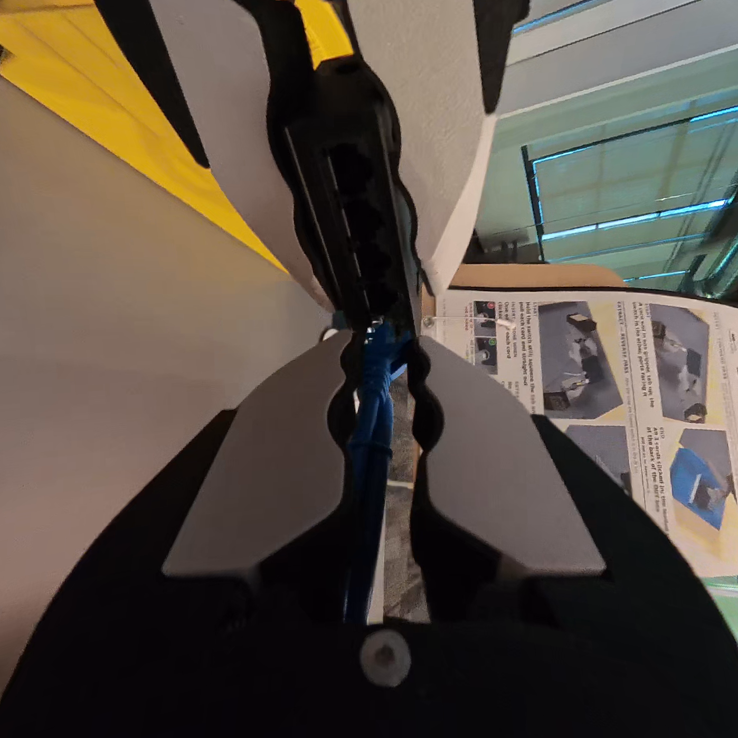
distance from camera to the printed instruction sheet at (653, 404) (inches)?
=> about 16.5 in
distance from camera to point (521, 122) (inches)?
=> about 125.7 in
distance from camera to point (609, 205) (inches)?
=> about 185.5 in
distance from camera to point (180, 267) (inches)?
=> about 13.5 in
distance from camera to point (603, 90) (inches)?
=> about 115.3 in
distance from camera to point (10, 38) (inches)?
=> about 8.5 in
